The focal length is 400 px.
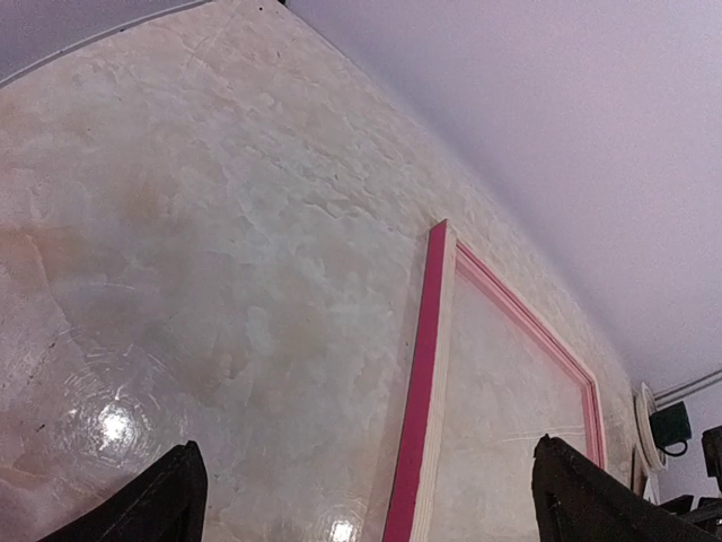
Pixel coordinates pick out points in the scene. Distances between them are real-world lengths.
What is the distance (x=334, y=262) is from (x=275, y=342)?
0.243 feet

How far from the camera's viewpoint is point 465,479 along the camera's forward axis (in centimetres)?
23.8

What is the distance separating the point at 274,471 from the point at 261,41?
1.126 feet

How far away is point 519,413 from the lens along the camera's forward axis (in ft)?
1.05

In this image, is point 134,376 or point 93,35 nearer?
point 134,376

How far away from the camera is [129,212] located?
0.551 feet

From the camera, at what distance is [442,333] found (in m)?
0.27

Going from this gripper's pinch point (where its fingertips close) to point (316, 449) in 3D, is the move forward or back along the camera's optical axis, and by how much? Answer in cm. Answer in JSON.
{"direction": "forward", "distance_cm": 8.6}

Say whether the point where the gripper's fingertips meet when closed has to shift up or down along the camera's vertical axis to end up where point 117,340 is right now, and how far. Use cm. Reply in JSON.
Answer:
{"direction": "up", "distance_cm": 2.3}

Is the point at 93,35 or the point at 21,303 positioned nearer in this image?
the point at 21,303

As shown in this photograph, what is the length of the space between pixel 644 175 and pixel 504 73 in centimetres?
25.3

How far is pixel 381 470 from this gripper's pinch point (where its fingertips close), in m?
0.12

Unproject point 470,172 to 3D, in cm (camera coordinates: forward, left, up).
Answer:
(51.1, -14.6, 13.3)

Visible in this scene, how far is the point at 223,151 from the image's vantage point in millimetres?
228

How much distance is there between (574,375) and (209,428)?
454 mm

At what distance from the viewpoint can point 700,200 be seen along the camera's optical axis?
449 millimetres

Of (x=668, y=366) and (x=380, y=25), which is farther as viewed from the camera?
(x=668, y=366)

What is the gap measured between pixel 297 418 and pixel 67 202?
150 mm

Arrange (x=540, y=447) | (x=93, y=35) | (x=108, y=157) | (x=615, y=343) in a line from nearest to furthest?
(x=540, y=447)
(x=108, y=157)
(x=93, y=35)
(x=615, y=343)

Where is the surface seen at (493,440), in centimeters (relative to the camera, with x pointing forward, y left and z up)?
(27.7, -10.1, -13.0)

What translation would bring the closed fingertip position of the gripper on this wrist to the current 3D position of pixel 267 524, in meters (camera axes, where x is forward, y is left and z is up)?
(0.051, 0.042, -0.058)

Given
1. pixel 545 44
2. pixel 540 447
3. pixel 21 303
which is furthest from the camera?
pixel 545 44

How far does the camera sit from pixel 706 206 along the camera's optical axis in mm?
451

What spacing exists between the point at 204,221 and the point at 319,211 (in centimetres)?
8.6

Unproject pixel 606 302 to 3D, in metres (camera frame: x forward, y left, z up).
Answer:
(0.624, -0.439, -0.054)

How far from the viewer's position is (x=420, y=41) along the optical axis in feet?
1.38

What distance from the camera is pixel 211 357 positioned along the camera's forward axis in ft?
0.55
